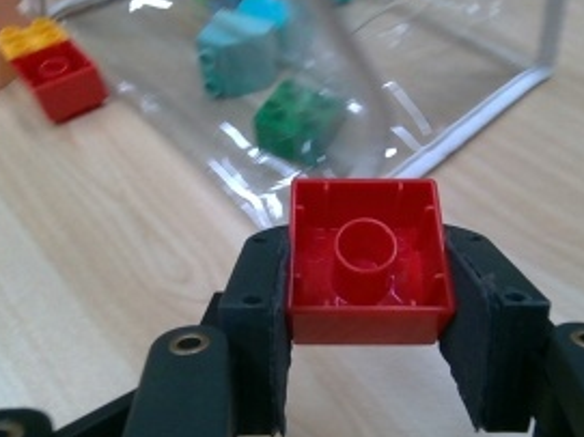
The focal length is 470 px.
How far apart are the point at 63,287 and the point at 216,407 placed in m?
0.152

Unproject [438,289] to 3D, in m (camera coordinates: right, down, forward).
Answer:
(0.027, 0.013, 0.083)

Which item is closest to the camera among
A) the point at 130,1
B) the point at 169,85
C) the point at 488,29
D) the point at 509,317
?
the point at 509,317

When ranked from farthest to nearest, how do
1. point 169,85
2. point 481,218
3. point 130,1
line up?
point 130,1, point 169,85, point 481,218

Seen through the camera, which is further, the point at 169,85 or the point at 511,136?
the point at 169,85

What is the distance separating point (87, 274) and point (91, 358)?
3.6 cm

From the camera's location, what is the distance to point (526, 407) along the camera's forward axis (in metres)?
0.069

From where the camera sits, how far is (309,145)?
21.8cm

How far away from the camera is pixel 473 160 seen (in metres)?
0.223

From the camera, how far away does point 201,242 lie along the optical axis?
19.6 centimetres

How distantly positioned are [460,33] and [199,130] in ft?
0.591

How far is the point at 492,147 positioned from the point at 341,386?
5.66 inches

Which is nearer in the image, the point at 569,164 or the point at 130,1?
the point at 569,164

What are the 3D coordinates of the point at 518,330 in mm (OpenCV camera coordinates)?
(33, 16, 66)

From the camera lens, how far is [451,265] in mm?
83

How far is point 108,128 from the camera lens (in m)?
0.242

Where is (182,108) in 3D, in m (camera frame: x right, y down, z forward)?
(-0.057, -0.057, 0.250)

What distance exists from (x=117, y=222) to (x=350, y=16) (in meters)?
0.205

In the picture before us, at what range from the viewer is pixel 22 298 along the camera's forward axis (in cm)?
18.2

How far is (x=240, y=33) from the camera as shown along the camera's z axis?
23.6 cm

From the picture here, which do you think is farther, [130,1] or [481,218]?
[130,1]

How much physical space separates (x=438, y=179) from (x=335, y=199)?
133 mm

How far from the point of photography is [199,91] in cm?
25.9
